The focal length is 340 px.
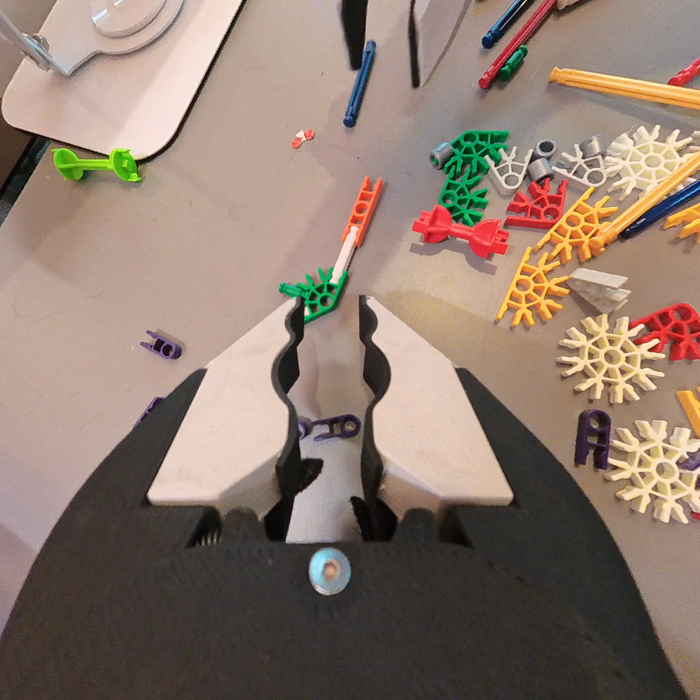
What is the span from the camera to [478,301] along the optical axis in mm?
168

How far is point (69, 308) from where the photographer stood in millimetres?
206

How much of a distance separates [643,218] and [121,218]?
287 millimetres

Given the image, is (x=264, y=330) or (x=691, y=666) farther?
(x=691, y=666)

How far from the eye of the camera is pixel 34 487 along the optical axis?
191 mm

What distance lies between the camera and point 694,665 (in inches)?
5.36

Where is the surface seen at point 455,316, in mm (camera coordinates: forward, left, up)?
(169, -52, 17)

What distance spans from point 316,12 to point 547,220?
0.662 ft

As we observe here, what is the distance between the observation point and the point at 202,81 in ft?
0.713

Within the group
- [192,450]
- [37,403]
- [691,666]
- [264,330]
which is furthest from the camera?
[37,403]

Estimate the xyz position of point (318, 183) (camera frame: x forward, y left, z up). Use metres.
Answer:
(0.192, 0.018, 0.097)

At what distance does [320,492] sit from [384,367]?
98 millimetres

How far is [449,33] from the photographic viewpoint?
0.375 feet

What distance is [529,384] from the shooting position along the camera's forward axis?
15.9cm

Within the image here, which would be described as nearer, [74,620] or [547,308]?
[74,620]

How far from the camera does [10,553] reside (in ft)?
0.613

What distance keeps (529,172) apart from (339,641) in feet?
0.648

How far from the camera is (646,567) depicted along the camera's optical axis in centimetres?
14.3

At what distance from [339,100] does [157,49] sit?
0.146 m

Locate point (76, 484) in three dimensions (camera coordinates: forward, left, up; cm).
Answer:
(18.7, 15.5, -7.6)

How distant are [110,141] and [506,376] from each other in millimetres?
288

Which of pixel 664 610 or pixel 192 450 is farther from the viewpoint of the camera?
pixel 664 610

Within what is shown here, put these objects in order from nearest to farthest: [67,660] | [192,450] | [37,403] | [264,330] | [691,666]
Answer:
[67,660] < [192,450] < [264,330] < [691,666] < [37,403]
